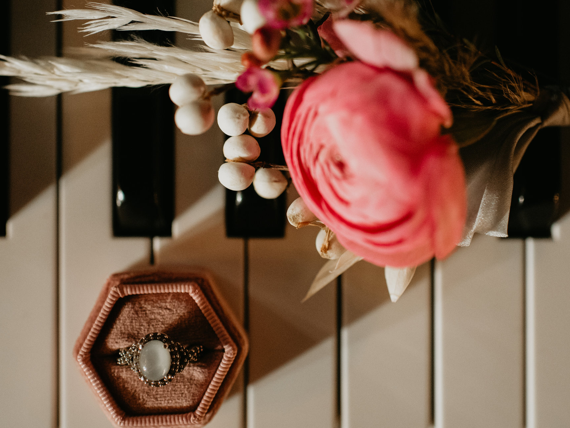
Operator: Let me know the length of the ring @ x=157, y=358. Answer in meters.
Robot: ~0.020 meters.
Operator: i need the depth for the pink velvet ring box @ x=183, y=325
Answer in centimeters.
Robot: ~14.0 centimeters.
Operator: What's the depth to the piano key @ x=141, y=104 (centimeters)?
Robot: ~14.4 centimeters.
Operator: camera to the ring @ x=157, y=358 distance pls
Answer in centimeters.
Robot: ~13.1 centimeters.
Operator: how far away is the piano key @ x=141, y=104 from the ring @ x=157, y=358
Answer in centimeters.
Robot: ~6.2 centimeters.
